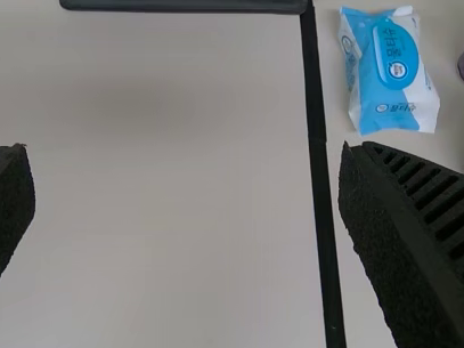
Is the measured width of the wipes pack above 5 centimetres? Return JSON.
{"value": true}

Holding the camera still, in which sideways direction must the wipes pack be moved to be centred in the image? Return JSON.
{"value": "left"}

